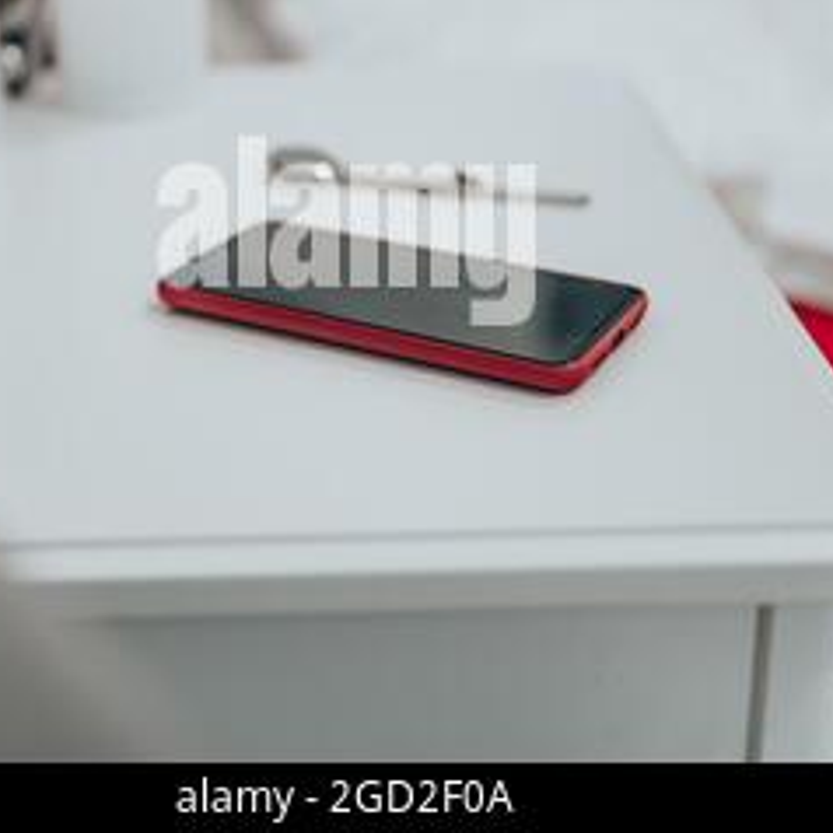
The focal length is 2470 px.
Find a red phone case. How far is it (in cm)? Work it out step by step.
Location: (407, 341)
Edges: (162, 299), (600, 362)
Apparent span = √((600 − 162)² + (362 − 299)²) = 443 px
Real span ≈ 12.9 cm
Depth = focal length × real span ÷ apparent span = 2470 × 12.9 ÷ 443 = 71.9 cm
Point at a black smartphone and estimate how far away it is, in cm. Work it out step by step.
Location: (411, 302)
Edges: (166, 278), (628, 334)
Apparent span = √((628 − 166)² + (334 − 278)²) = 465 px
Real span ≈ 14.3 cm
Depth = focal length × real span ÷ apparent span = 2470 × 14.3 ÷ 465 = 76.0 cm
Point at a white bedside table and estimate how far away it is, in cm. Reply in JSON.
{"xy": [365, 460], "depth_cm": 69.2}
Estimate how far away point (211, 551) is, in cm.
66.0
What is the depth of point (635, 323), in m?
0.760
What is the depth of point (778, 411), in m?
0.713
